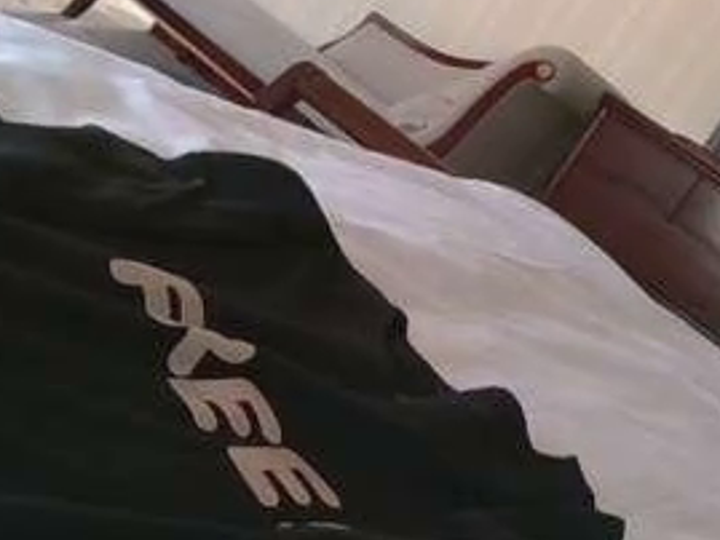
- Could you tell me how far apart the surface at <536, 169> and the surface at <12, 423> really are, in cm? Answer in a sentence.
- The surface at <536, 169> and the surface at <12, 423> are 317 cm apart.
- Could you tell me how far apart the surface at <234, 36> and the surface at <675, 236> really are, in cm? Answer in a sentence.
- The surface at <234, 36> and the surface at <675, 236> are 159 cm apart.
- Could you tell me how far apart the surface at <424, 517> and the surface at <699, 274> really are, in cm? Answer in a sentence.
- The surface at <424, 517> and the surface at <699, 274> are 269 cm apart.
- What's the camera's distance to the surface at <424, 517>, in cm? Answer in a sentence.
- The surface at <424, 517> has a depth from the camera of 47 cm.
